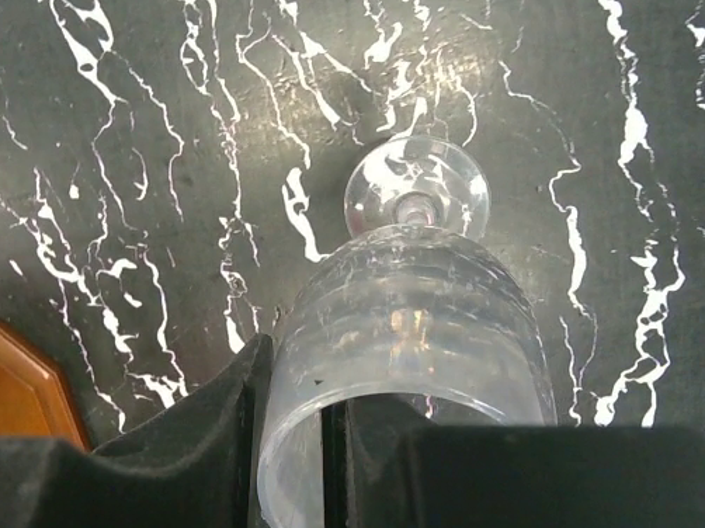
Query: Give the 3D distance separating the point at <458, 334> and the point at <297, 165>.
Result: Around 20.0 cm.
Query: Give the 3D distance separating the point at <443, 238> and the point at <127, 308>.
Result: Around 23.5 cm.
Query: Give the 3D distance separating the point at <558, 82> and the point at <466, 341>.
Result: Around 21.8 cm.
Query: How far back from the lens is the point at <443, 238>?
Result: Around 14.2 cm.
